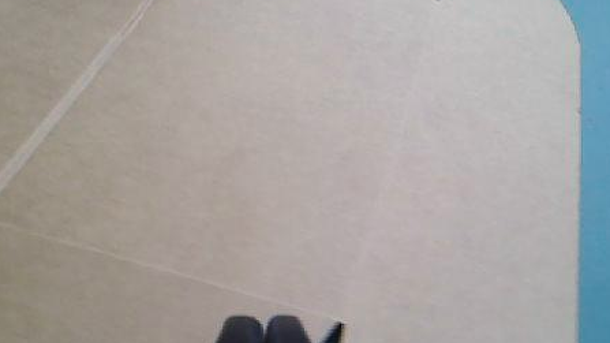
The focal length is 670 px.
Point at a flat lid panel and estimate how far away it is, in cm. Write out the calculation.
Location: (272, 96)
Edges: (141, 22), (576, 286)
Size in the image = √((576 - 141)² + (286 - 22)²) = 509 px
Actual size ≈ 29.8 cm
Distance = focal length × actual size / size in the image = 670 × 29.8 / 509 = 39.2 cm
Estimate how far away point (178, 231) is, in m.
0.322
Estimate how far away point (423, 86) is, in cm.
41.9
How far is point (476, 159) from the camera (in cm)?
37.6
